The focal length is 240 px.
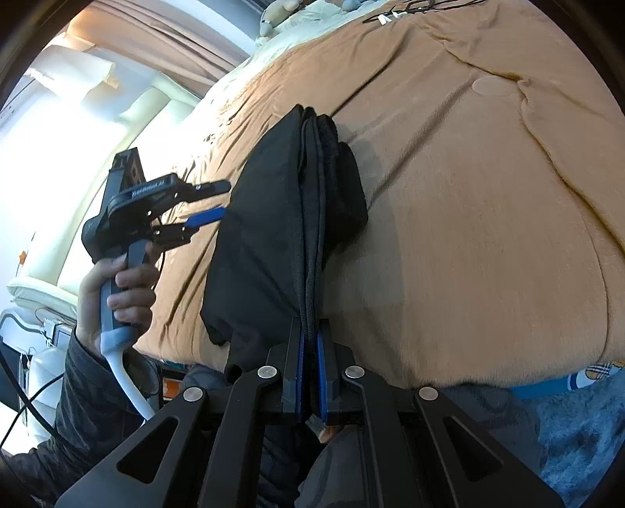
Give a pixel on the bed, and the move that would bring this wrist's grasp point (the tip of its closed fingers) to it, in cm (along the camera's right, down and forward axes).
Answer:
(469, 195), offset (12.6, -9.0, 3.6)

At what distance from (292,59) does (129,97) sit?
123.7 cm

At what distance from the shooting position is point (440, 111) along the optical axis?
0.207 m

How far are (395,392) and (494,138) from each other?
0.756 feet

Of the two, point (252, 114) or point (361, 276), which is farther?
point (252, 114)

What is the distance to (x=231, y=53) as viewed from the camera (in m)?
1.115

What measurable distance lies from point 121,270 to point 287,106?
437mm

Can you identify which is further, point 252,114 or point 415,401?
point 252,114

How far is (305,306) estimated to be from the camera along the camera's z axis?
0.388 feet

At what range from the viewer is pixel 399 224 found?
7.75 inches

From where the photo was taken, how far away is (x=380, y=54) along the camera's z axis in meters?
0.321

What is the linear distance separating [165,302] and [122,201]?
328 millimetres

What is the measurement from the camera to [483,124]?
172 mm

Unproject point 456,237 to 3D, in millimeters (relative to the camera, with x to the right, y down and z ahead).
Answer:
(109, -19, 163)

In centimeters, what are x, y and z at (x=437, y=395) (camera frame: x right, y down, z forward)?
(4.2, 4.4, 6.7)

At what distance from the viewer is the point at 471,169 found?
170 millimetres

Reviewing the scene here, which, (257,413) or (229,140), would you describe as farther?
(229,140)

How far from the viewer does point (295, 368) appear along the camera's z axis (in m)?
0.086
